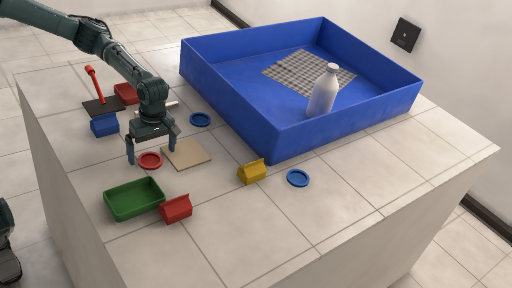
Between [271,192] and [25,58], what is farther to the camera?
[25,58]

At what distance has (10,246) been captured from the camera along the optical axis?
166.9 centimetres

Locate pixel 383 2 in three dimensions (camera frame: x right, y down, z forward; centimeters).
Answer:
(78.0, -86.6, 258.0)

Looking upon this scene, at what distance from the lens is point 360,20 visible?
275.2 cm

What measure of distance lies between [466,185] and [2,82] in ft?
8.558

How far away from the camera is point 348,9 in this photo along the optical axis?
9.200 ft

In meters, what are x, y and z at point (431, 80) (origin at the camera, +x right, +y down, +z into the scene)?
(1.029, -0.372, 2.471)

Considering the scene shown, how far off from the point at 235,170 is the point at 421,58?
1742 mm

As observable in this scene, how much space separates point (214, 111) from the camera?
1401 millimetres

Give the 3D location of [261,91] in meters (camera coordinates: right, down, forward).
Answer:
(0.020, -0.190, 1.522)

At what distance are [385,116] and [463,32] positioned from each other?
1.095 m

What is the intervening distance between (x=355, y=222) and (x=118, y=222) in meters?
0.610

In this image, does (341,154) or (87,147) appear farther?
(341,154)

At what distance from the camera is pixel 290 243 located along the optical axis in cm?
104.4

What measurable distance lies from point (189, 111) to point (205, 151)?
197 millimetres

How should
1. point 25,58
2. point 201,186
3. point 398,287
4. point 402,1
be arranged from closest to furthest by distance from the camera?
point 201,186 → point 398,287 → point 402,1 → point 25,58

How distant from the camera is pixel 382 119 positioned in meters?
1.511

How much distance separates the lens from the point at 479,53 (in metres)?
2.211

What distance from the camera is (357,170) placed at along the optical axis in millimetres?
1302

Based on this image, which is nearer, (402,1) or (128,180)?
(128,180)

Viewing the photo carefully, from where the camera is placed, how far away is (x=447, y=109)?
8.011 feet

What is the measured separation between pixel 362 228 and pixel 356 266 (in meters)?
0.275

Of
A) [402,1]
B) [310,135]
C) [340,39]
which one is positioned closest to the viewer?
[310,135]
